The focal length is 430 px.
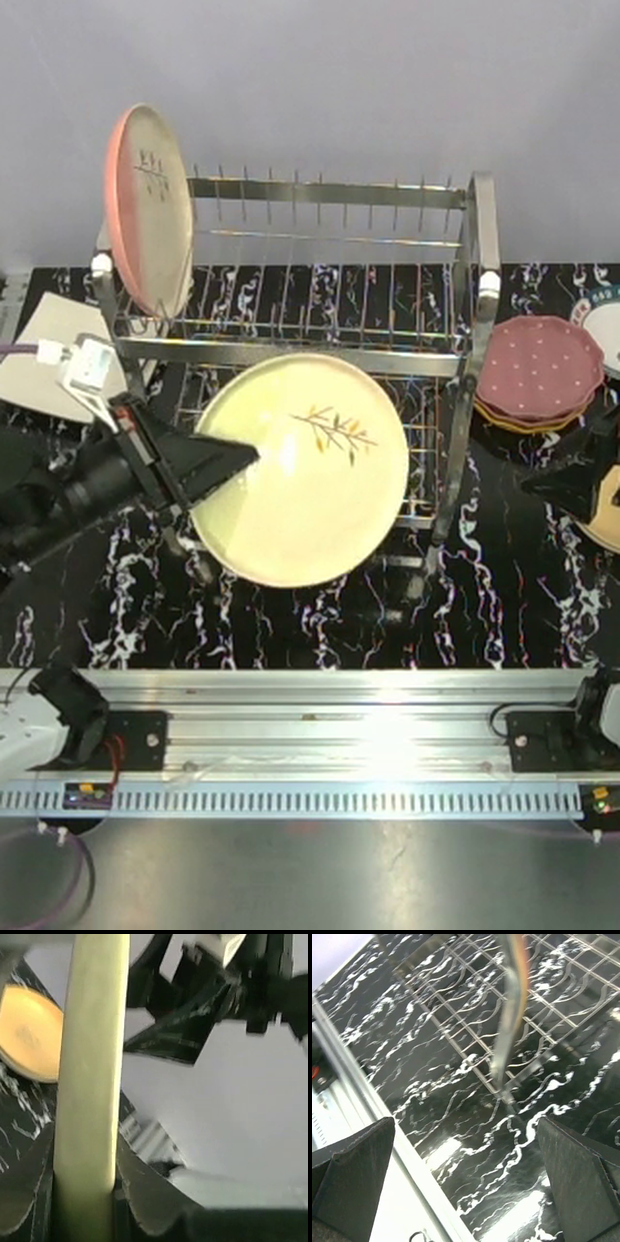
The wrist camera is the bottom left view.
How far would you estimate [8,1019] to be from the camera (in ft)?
2.387

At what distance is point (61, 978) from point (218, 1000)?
1.837 ft

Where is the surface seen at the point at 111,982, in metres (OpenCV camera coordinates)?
(-0.010, -0.025, 0.099)

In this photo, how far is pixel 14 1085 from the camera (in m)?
0.686

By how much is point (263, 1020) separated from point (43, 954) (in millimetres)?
561

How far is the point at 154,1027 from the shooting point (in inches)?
17.08

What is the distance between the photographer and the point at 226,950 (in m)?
0.452

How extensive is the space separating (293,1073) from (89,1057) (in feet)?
2.565

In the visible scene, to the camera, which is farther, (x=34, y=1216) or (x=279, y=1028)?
(x=279, y=1028)

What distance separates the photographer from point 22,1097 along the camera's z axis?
68.7 centimetres

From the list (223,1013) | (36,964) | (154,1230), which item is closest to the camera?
(154,1230)

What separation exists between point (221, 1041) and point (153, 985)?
0.361 metres

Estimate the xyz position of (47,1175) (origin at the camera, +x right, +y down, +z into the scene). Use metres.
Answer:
(-0.023, 0.019, 0.091)

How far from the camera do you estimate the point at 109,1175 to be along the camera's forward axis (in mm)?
95

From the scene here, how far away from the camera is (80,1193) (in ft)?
0.306

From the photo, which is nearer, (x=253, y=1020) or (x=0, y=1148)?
(x=253, y=1020)

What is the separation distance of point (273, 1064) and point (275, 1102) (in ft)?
0.255

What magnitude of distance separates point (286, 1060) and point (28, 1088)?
0.467m

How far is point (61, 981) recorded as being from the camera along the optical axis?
90.3 centimetres

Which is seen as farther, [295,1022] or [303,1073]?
[303,1073]

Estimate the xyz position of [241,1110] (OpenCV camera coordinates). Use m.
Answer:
(0.169, 0.044, 0.891)

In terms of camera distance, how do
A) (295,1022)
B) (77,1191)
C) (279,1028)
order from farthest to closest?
(279,1028), (295,1022), (77,1191)

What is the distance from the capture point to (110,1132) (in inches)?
3.76
